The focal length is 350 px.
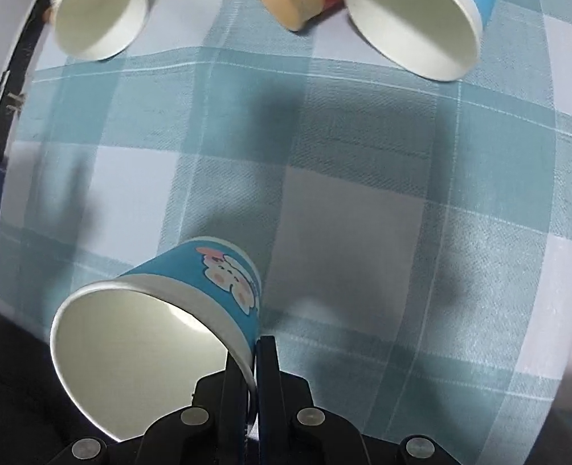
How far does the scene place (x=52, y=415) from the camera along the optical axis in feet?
0.696

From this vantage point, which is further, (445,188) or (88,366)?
(445,188)

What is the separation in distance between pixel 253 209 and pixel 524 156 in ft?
0.490

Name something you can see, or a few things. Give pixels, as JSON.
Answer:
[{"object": "blue cartoon paper cup", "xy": [181, 315]}]

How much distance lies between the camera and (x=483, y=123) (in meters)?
0.157

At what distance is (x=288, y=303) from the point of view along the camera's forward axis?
0.577ft

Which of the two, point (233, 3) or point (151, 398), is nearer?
point (151, 398)

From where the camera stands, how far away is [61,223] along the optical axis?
215 mm

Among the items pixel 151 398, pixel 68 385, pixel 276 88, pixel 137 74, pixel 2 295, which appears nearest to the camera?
pixel 68 385

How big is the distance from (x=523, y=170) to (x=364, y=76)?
0.319 feet

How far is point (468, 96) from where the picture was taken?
0.524ft

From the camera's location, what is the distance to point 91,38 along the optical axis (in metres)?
0.199

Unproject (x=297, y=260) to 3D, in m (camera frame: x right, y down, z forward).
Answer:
(0.006, 0.014, 0.177)

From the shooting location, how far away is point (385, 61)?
0.564 ft

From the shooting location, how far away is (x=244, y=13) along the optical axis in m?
0.193

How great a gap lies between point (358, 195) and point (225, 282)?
0.275 feet

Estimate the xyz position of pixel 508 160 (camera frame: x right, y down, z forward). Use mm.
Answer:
(115, -38, 153)

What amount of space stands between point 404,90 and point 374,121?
25 mm
